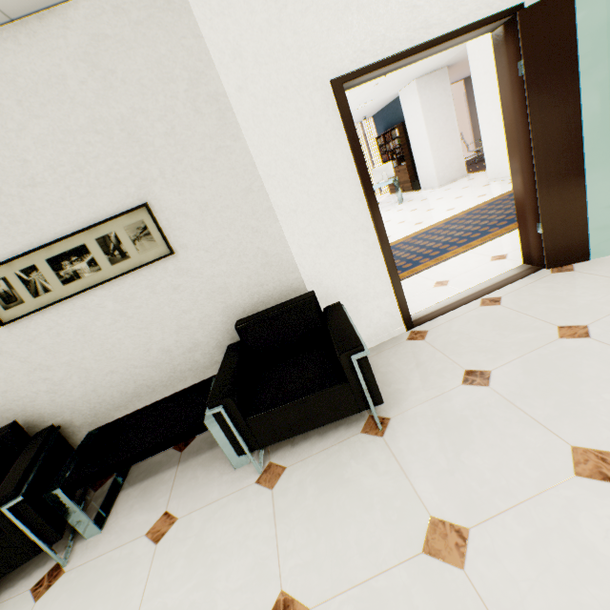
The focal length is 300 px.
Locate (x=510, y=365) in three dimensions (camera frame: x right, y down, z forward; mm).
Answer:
(1367, 403, 2029)

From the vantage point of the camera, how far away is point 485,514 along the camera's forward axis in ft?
4.37

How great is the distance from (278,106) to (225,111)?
376 mm

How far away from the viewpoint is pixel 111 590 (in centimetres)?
167

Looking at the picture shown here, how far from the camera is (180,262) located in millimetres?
2350

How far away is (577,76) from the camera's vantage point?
89.6 inches

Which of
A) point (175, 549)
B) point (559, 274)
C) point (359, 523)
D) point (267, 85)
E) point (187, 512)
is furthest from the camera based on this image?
point (559, 274)

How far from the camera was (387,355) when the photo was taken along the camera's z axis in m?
2.64

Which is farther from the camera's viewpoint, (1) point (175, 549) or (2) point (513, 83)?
(2) point (513, 83)

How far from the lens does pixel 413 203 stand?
871cm

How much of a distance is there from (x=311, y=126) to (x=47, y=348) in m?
2.62

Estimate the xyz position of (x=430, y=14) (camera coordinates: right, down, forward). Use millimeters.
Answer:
(895, -2072, 2178)

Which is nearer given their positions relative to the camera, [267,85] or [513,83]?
[267,85]

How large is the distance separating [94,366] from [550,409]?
313 cm

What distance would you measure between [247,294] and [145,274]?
0.78 meters

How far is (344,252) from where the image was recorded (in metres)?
2.56

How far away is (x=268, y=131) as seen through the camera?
2.20 m

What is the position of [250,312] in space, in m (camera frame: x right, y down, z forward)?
(-0.46, 0.06, 2.56)

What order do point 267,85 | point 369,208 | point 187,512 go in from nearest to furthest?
point 187,512 < point 267,85 < point 369,208

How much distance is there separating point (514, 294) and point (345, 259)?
1.58 meters

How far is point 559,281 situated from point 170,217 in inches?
129

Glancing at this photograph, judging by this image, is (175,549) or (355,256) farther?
(355,256)

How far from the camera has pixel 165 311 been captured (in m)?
2.43
